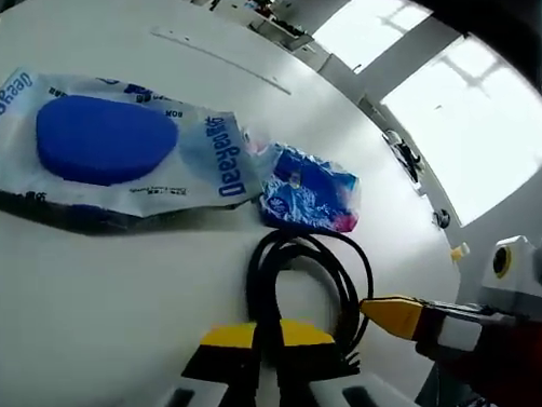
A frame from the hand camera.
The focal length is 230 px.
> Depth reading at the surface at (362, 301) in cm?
15
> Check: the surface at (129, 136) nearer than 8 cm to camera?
no
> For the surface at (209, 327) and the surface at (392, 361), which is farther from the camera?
surface at (392, 361)
